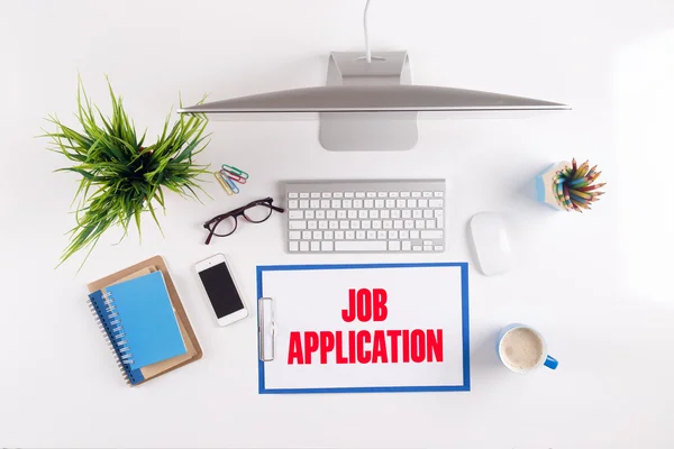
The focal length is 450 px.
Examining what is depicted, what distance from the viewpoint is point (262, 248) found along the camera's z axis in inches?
39.6

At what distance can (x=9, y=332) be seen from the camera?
1011mm

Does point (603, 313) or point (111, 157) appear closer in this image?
point (111, 157)

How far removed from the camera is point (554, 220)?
3.31ft

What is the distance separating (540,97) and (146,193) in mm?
840

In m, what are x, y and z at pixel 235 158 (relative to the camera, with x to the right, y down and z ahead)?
(-0.22, -0.14, 1.00)

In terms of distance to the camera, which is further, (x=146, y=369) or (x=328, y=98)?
(x=146, y=369)

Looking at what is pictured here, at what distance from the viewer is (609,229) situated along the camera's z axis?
1.00m

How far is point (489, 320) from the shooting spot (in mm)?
1011

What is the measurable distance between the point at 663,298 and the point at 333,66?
0.89m

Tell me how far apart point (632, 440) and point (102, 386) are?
119 centimetres

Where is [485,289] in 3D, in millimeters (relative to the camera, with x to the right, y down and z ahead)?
(331, 143, 1006)

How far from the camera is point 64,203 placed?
100cm

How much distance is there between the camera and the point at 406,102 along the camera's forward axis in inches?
28.0

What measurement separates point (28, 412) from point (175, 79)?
81 centimetres

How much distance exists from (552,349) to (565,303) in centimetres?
11

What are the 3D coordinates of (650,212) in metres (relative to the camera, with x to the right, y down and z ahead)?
(0.70, -0.03, 1.00)

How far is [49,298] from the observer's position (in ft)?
3.32

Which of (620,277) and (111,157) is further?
(620,277)

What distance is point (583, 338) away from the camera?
3.31 feet

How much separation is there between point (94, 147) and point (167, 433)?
0.64m
